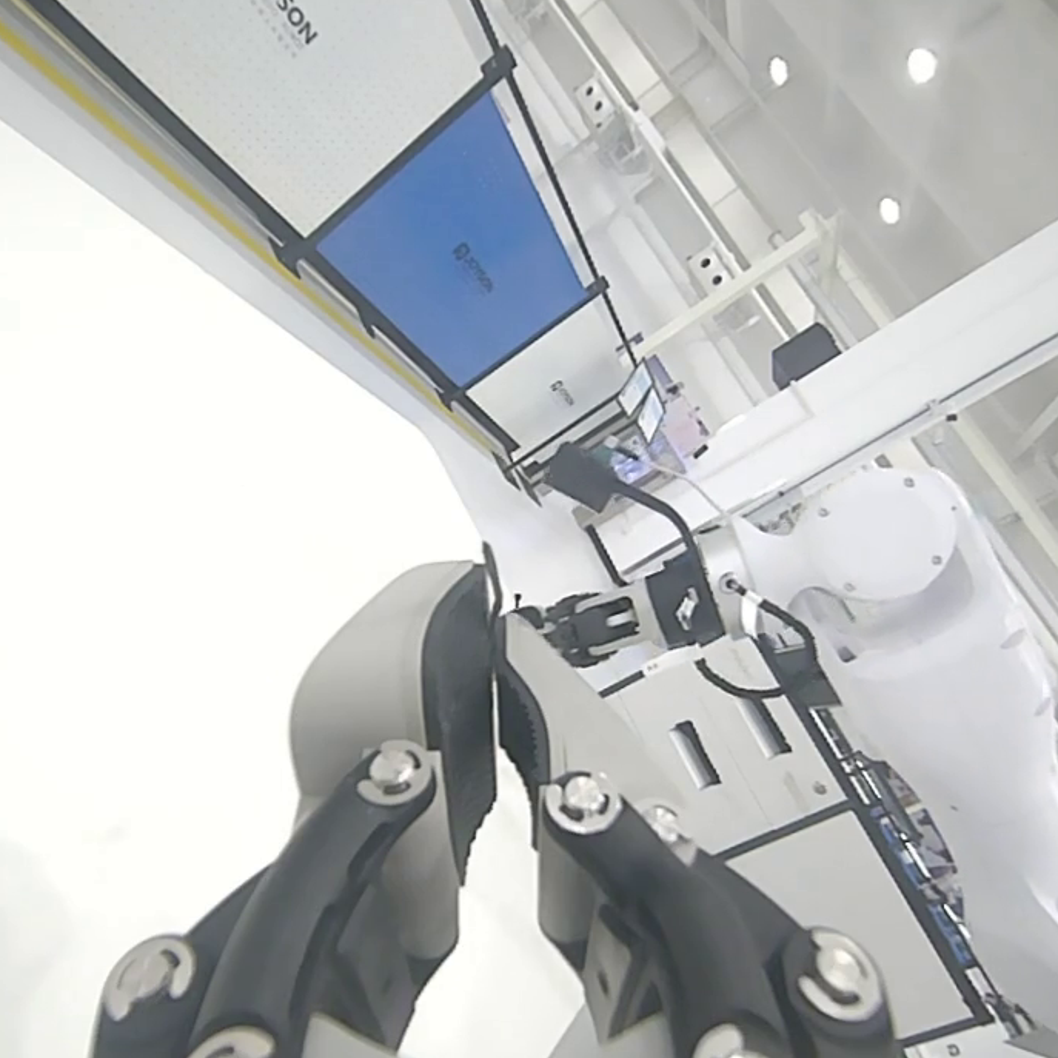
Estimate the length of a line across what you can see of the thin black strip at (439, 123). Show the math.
Actual span ≈ 86.9 cm
Edges: (312, 247), (511, 54)
Span in the image = √((511 - 312)² + (247 - 54)²) = 277 px
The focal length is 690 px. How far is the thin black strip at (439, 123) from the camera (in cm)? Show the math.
Depth = focal length × actual span / span in the image = 690 × 86.9 / 277 = 216.5 cm
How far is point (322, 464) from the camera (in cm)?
52.8
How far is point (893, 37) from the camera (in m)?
3.667
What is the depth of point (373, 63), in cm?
199.1
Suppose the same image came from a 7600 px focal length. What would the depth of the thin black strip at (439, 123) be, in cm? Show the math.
Depth = focal length × actual span / span in the image = 7600 × 86.9 / 277 = 2384.3 cm
